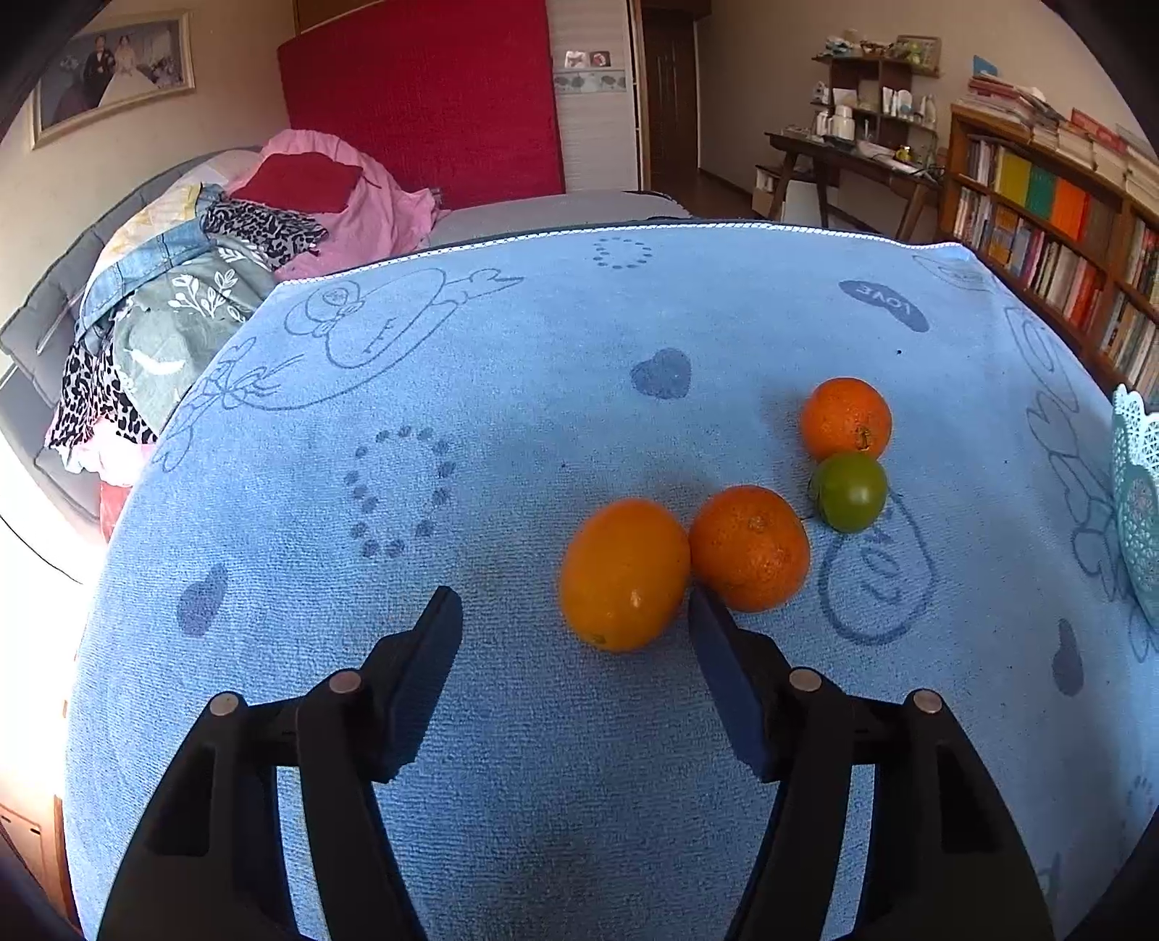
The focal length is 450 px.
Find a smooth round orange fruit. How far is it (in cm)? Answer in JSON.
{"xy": [625, 563], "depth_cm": 11.2}
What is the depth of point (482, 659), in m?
0.125
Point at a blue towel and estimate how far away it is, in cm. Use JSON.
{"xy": [408, 426], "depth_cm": 19.2}
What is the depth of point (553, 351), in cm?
22.1
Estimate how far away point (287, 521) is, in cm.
16.0
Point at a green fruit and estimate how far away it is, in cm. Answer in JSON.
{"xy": [847, 488], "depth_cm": 13.3}
